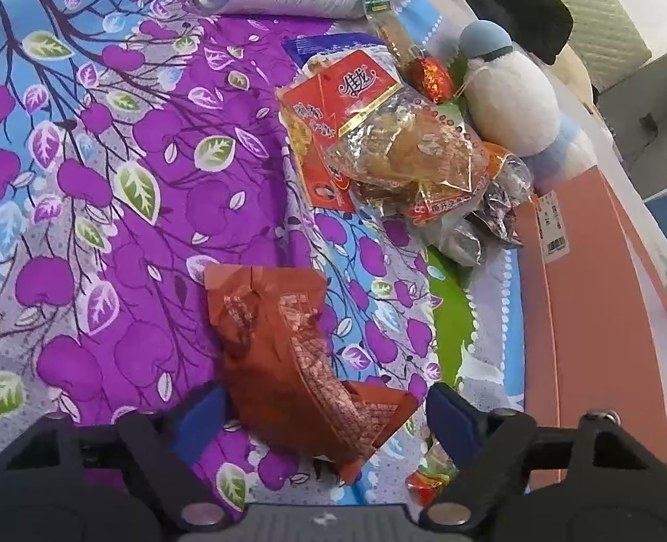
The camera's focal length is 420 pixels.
Depth of the spot at pixel 335,346 from the viewer?
A: 0.36 m B: 0.10 m C: 0.19 m D: 0.67 m
C

Quick sanity check: the spot at pixel 402,157 more than 0.1 m out from the camera?
A: Yes B: No
A

which of the spot at pixel 265,345 and the spot at pixel 407,87 does the camera see from farther away
A: the spot at pixel 265,345 B: the spot at pixel 407,87
B

